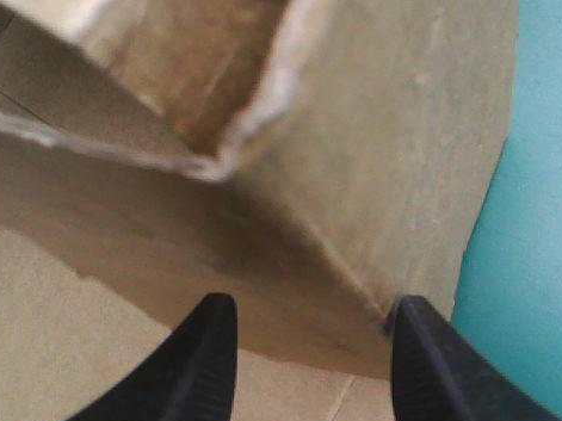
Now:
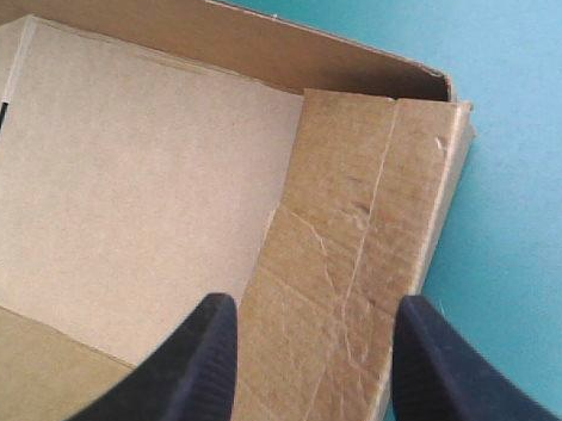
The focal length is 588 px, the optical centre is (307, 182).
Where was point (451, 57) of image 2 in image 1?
out of view
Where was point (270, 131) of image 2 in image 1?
out of view
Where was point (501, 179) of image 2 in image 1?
out of view
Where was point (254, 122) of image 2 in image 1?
out of view
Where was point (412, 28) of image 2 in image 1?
out of view
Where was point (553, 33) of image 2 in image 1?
out of view
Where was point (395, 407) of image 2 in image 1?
on the gripper
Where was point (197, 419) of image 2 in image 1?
on the gripper
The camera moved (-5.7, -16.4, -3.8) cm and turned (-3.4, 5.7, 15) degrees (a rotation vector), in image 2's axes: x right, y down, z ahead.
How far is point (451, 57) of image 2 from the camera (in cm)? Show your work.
Same point in image 1: out of view, so can't triangulate
Depth by eye ≈ 29.4 cm
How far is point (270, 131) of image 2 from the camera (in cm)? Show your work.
Same point in image 1: out of view, so can't triangulate
Depth by eye ≈ 31.7 cm
